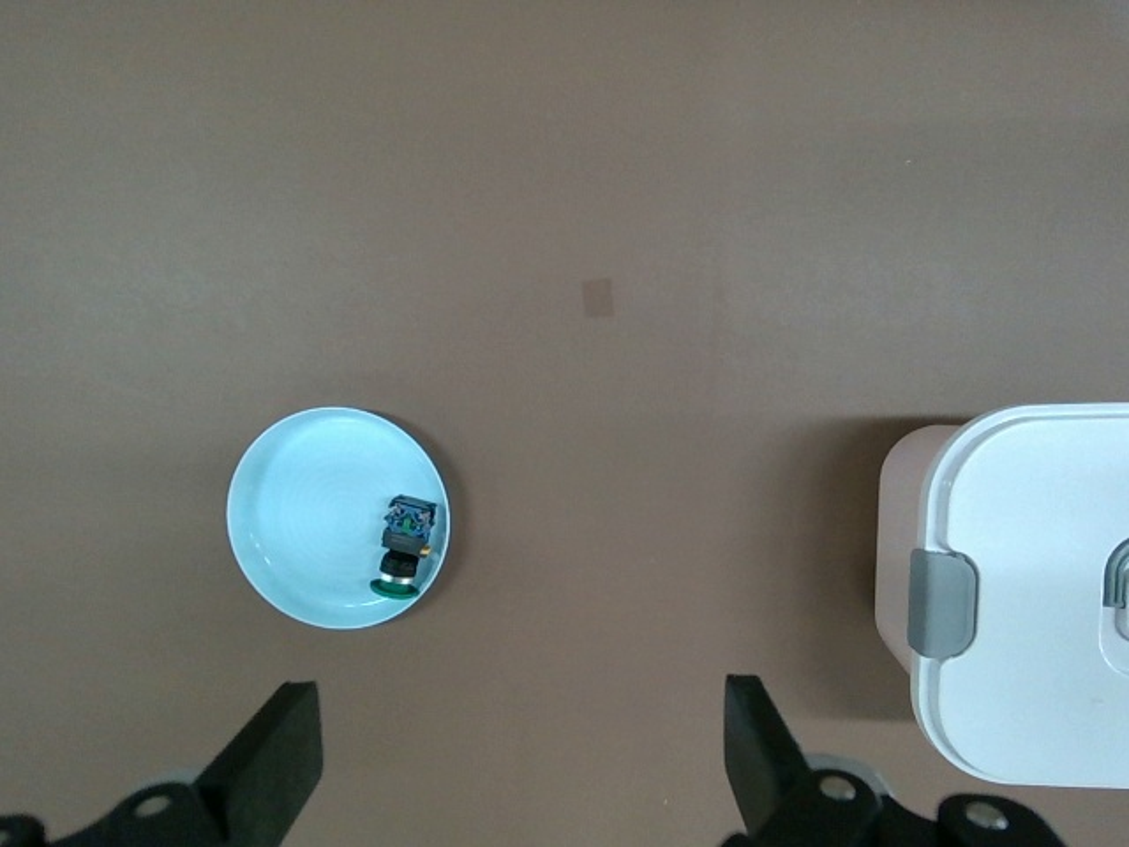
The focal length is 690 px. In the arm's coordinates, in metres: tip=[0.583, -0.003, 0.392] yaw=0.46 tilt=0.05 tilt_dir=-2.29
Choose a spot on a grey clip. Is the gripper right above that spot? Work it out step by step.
Grey clip: pixel (942, 577)
Where the gripper would land: (579, 455)
Error right in the picture ≈ 0.222 m
Error up in the picture ≈ -0.056 m
Picture right, in the arm's axes = (cos(yaw), sin(yaw)) = (cos(0.46), sin(0.46)) = (0.896, 0.444)
Picture up, in the arm's axes = (-sin(yaw), cos(yaw)) = (-0.444, 0.896)
Move = error right * picture right + error up * picture up = 0.222 * (0.896, 0.444) + (-0.056) * (-0.444, 0.896) = (0.224, 0.048) m
Target = tip + move = (0.583, -0.003) + (0.224, 0.048) = (0.807, 0.045) m
Distance to move = sqrt(0.224^2 + 0.048^2) = 0.229 m
Lined up (within 0.02 m)? 0.229 >= 0.02, so no
